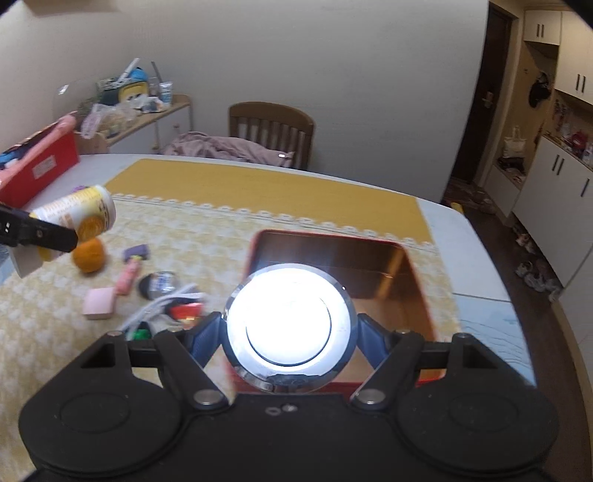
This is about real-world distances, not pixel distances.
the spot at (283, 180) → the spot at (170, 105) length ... 0.862 metres
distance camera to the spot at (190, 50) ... 0.941 metres
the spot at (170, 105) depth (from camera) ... 1.011 metres
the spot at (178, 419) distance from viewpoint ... 0.046 metres
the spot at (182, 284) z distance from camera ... 0.328 metres
